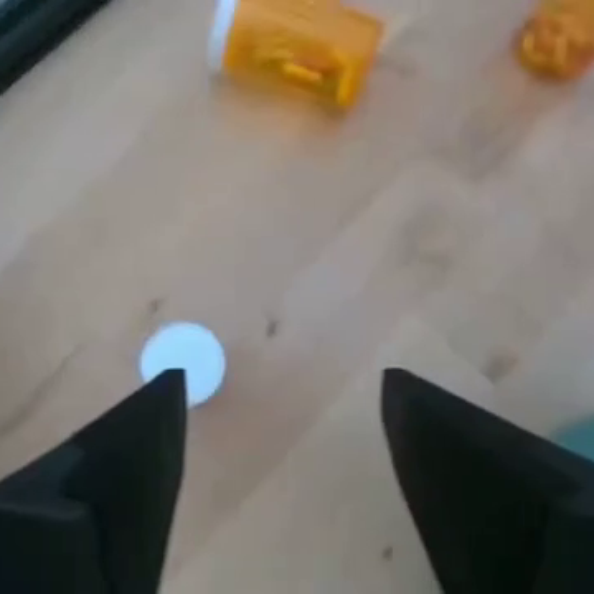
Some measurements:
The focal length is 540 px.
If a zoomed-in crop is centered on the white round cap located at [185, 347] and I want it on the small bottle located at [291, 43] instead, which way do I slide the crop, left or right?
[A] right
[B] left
A
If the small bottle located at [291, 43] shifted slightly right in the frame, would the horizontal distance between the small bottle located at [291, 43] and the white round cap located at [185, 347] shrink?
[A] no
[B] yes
A
